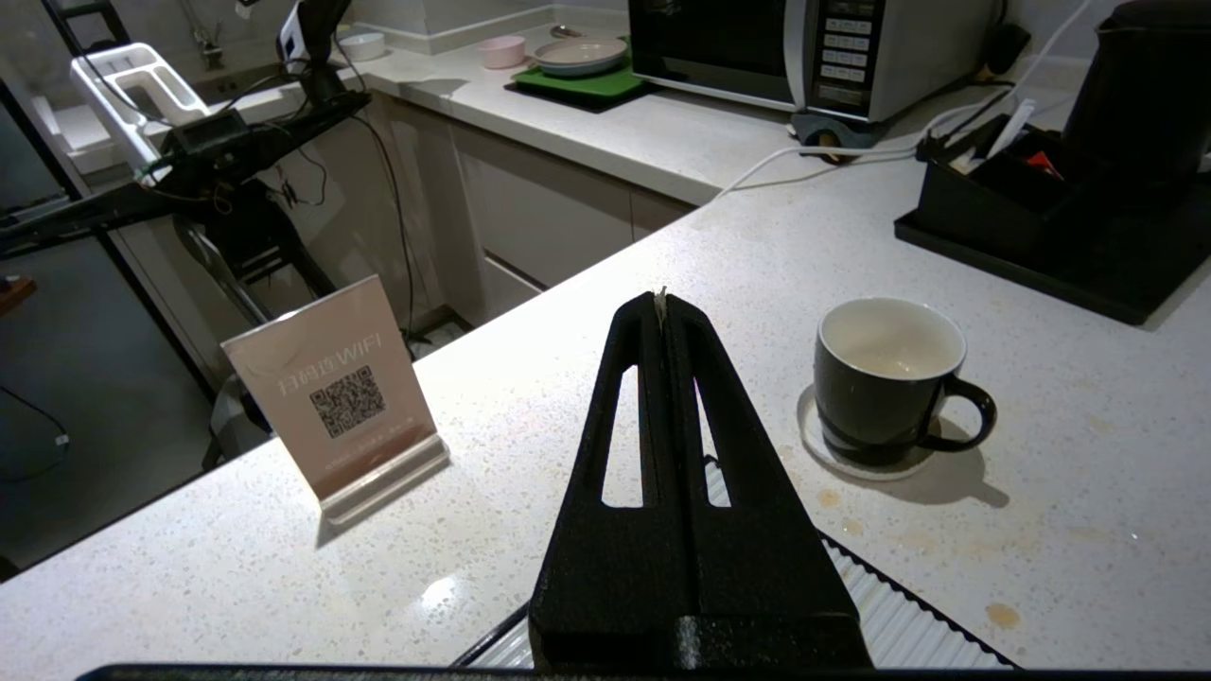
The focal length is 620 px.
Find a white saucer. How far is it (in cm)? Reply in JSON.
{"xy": [881, 474], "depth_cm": 43.4}
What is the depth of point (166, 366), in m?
1.56
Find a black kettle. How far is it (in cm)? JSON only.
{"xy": [1141, 112], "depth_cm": 61.9}
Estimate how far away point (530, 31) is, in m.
1.62
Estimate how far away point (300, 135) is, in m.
1.25
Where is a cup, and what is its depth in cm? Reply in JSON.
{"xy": [889, 343], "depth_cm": 43.6}
